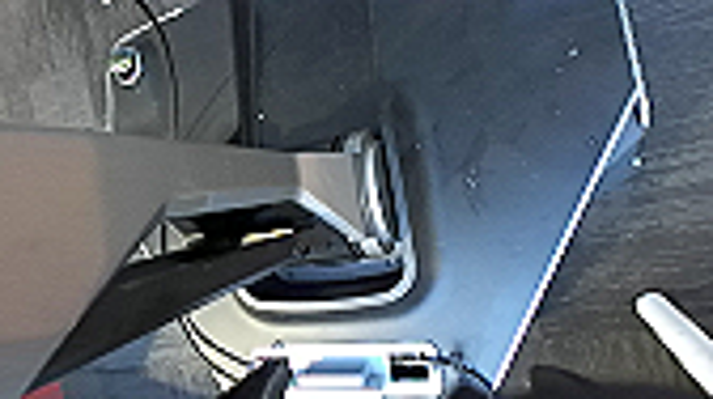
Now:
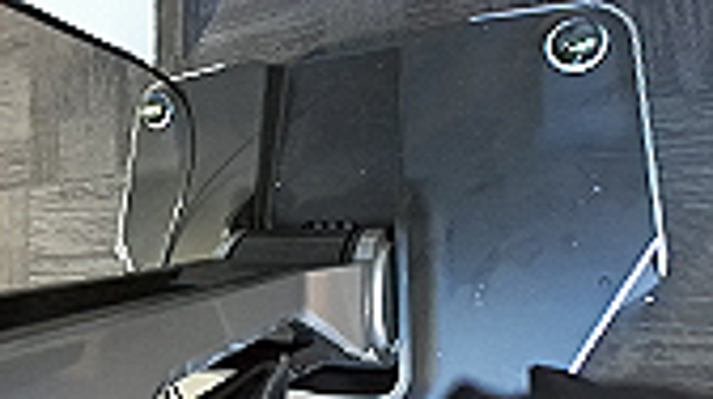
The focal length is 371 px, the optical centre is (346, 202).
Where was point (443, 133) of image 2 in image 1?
[415, 29]
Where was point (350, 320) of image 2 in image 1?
[347, 205]
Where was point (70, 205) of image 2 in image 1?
hidden
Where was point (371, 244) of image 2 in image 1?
[358, 140]
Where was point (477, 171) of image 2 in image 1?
[454, 60]
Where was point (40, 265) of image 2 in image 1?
hidden
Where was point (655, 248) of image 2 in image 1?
[635, 100]
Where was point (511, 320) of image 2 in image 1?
[505, 196]
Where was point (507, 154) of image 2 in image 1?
[481, 37]
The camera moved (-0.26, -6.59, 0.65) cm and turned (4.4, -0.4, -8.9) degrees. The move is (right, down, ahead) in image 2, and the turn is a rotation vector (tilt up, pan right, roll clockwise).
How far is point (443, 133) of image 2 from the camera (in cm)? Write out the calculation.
In image 1: (415, 29)
Lens distortion: small
With the camera's turn undone = (415, 29) rotated by (-4.4, 0.4, 8.9) degrees = (439, 75)
Parallax in y = 75 - 133 = -58 px
Pixels from centre = 75 - 202 = -127 px
Depth = (focal length * move down - pixels from centre * move ahead) / parallax = (371 * (-6.59) - (-127) * 0.65) / (-58) = (-2444.89 - (-82.55)) / (-58) = -2362.34 / (-58) = 40.7 cm
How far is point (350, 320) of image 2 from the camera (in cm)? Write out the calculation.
In image 1: (347, 205)
Lens distortion: small
With the camera's turn undone = (347, 205) rotated by (-4.4, 0.4, 8.9) degrees = (347, 234)
Parallax in y = 234 - 320 = -86 px
Pixels from centre = 234 - 202 = 32 px
Depth = (focal length * move down - pixels from centre * move ahead) / parallax = (371 * (-6.59) - 32 * 0.65) / (-86) = (-2444.89 - 20.8) / (-86) = -2465.69 / (-86) = 28.7 cm
